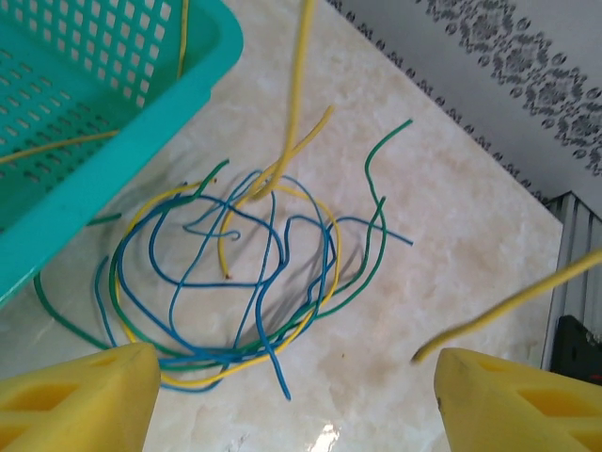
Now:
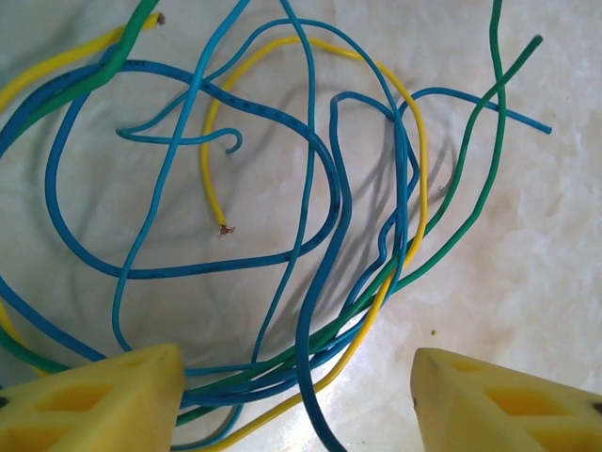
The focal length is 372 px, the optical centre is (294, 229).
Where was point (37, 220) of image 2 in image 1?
[136, 261]
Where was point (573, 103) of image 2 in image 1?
[445, 232]
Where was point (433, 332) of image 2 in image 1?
[343, 356]
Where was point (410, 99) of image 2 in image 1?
[334, 221]
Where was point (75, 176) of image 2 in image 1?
[157, 243]
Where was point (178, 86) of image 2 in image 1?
[211, 205]
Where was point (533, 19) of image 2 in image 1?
[418, 183]
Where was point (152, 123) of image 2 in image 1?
[197, 222]
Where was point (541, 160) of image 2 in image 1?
[421, 264]
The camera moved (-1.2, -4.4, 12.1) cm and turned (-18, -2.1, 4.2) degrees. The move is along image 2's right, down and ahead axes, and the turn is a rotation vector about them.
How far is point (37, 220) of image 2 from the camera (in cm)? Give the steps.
In image 1: (136, 261)
Lens distortion: small
With the camera's turn undone = (136, 261) rotated by (18, 2.1, -4.2) degrees = (148, 154)
Parallax in x = 148 − 37 = 111 px
Pixels from centre = 148 − 294 = -146 px
Depth = (focal length × move right − pixels from centre × move ahead) ÷ parallax = (372 × (-1.2) − (-146) × 12.1) ÷ 111 = (-446.4 − (-1766.6)) ÷ 111 = 1320.2 ÷ 111 = 11.9 cm
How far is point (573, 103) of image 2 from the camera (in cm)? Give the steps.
In image 1: (445, 232)
Lens distortion: small
With the camera's turn undone = (445, 232) rotated by (18, 2.1, -4.2) degrees = (465, 98)
Parallax in x = 465 − 573 = -108 px
Pixels from centre = 465 − 294 = 171 px
Depth = (focal length × move right − pixels from centre × move ahead) ÷ parallax = (372 × (-1.2) − 171 × 12.1) ÷ (-108) = (-446.4 − 2069.1) ÷ (-108) = -2515.5 ÷ (-108) = 23.3 cm
